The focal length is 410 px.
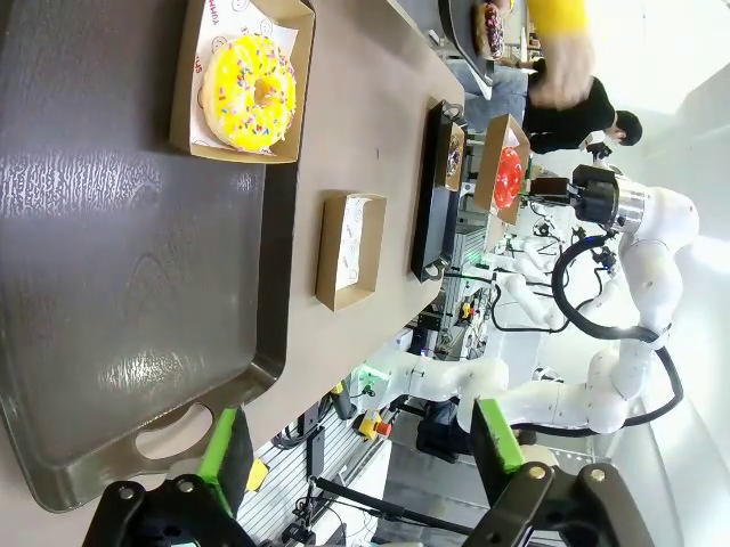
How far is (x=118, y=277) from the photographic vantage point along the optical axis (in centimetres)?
24.4

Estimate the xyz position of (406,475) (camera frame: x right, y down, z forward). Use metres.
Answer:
(0.430, 2.018, 3.895)

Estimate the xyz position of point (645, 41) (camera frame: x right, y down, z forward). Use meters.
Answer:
(3.155, -2.674, 3.308)

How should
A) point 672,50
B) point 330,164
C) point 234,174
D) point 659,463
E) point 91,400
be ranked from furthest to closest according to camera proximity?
point 672,50, point 659,463, point 330,164, point 234,174, point 91,400

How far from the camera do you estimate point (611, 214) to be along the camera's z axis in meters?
0.541

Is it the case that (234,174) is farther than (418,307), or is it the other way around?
(418,307)

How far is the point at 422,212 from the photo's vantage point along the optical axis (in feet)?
2.732

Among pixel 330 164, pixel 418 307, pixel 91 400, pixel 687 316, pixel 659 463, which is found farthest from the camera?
pixel 687 316

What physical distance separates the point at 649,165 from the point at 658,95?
0.939 metres

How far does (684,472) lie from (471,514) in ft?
6.869

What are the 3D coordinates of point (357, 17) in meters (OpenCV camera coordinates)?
(-0.009, -0.334, 0.455)

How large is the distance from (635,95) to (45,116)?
16.557 ft

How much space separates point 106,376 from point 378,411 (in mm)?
1050

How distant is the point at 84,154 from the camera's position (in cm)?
20.1

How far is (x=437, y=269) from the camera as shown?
1020mm

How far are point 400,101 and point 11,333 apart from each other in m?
0.625

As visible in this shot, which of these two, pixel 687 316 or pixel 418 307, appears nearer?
pixel 418 307

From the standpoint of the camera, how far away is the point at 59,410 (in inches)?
8.21

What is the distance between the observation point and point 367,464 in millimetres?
1216

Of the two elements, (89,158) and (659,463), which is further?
(659,463)

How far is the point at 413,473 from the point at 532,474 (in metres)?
4.298

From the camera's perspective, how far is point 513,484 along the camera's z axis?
0.296 feet

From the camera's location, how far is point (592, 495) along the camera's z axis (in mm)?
83
